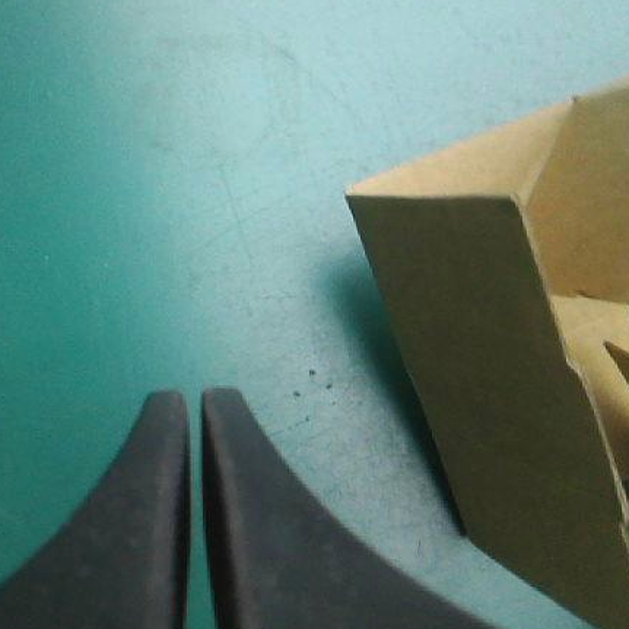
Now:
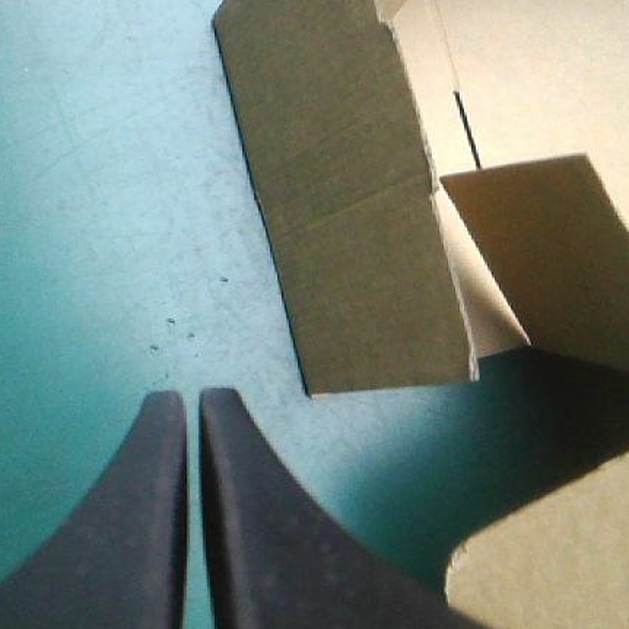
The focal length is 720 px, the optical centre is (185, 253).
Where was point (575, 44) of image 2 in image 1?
out of view
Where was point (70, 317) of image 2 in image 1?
[228, 362]
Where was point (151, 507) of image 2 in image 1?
on the gripper
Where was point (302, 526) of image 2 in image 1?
on the gripper
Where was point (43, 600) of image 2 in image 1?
on the gripper
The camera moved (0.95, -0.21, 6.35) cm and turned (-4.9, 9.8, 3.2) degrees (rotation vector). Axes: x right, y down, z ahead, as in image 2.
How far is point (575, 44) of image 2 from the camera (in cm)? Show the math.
In image 1: out of view, so can't triangulate
Estimated depth ≈ 34.9 cm
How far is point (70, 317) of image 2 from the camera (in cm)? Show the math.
In image 1: (228, 362)
Lens distortion: small
With the camera's turn undone = (228, 362) rotated by (4.9, -9.8, -3.2) degrees = (109, 301)
Parallax in x = 109 − 70 = 39 px
Pixels from centre = 109 − 185 = -76 px
Depth = (focal length × move right − pixels from centre × move ahead) ÷ parallax = (720 × 0.95 − (-76) × 6.35) ÷ 39 = (684 − (-482.6)) ÷ 39 = 1166.6 ÷ 39 = 29.9 cm
